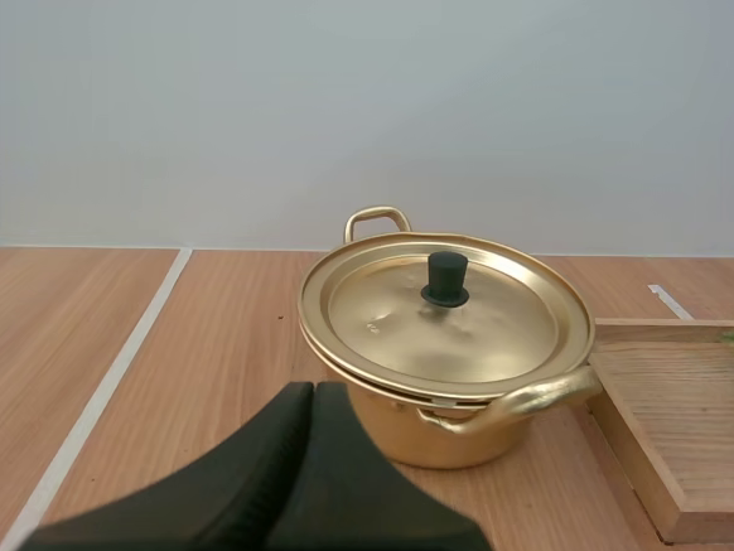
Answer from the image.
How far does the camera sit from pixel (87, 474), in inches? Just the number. 10.3
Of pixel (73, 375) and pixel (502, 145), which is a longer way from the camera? pixel (502, 145)
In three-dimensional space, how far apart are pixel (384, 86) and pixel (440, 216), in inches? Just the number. 5.3
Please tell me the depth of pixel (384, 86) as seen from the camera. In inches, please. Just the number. 16.4
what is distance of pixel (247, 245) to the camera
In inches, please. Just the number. 19.3
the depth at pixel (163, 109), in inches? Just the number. 16.6
